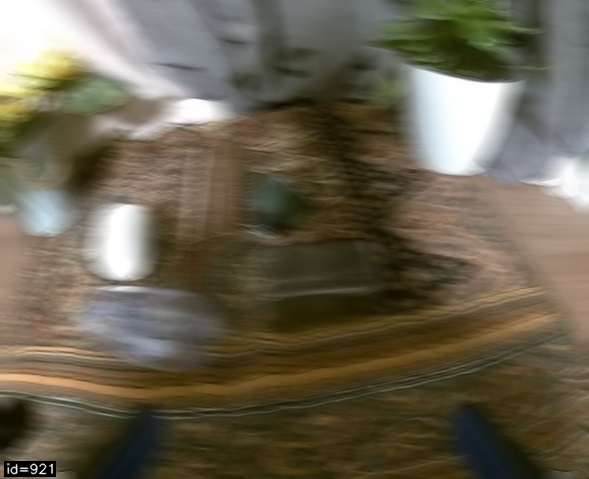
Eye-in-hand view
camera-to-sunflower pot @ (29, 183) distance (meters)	0.396
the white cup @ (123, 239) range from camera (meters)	0.348
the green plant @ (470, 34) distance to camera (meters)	0.285
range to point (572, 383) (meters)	0.226
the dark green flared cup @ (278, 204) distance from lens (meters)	0.361
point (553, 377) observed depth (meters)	0.236
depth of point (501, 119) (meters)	0.372
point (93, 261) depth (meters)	0.408
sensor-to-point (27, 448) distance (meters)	0.239
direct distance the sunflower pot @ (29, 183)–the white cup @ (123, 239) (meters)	0.221
